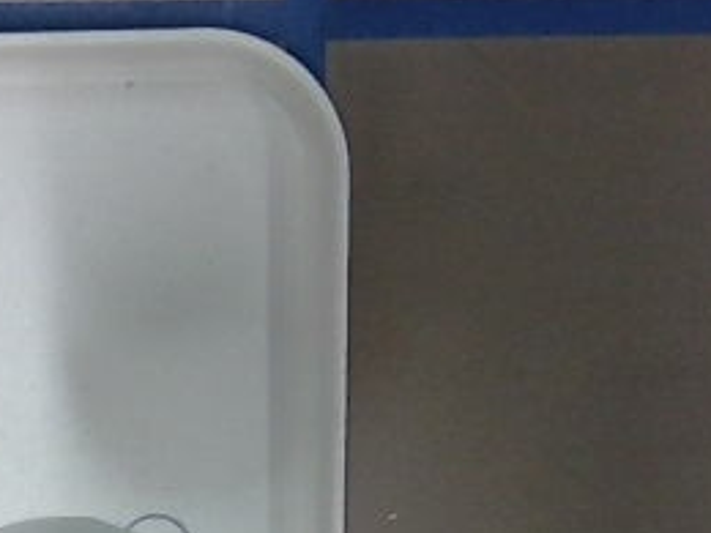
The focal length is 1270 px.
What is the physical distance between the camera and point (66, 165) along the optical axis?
1.039 ft

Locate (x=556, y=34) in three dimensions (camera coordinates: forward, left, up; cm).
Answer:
(32.8, -4.8, 5.6)

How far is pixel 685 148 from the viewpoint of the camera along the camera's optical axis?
0.335m

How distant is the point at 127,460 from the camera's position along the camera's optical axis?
32.7 centimetres

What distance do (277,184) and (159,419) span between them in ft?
0.222

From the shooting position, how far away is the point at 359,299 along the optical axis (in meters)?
0.331

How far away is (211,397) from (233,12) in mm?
96

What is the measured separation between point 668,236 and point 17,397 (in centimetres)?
17.1

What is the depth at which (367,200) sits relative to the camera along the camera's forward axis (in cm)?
32.8

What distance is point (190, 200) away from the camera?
32.1 cm

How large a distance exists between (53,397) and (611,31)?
0.166 metres

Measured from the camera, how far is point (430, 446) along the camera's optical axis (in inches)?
13.27

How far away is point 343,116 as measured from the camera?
32.5cm

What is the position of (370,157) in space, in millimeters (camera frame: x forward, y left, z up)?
(327, -3, 27)

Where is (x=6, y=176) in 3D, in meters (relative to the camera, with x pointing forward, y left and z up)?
(0.315, 0.087, 0.023)

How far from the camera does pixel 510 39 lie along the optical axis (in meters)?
0.327

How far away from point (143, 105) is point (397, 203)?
68 millimetres

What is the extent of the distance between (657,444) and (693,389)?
1.7 centimetres
